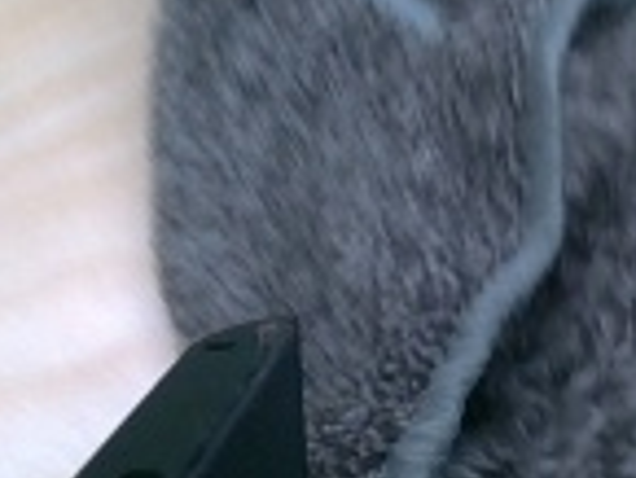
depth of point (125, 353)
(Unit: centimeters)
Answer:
15.6cm
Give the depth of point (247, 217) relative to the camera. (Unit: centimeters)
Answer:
16.2cm
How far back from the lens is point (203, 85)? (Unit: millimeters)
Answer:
177mm
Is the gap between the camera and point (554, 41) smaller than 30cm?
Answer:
yes
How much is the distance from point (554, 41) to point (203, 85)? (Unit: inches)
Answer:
2.5in
